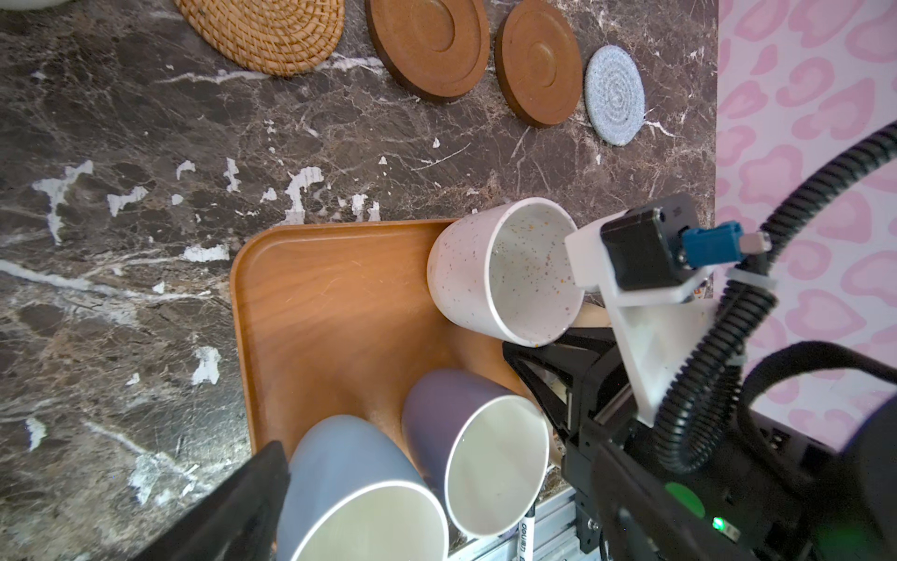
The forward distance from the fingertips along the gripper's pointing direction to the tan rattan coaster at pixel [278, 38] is 195 mm.
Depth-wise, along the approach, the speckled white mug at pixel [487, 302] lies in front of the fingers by 102 mm.
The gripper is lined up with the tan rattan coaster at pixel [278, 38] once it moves 102 mm to the left and 129 mm up.
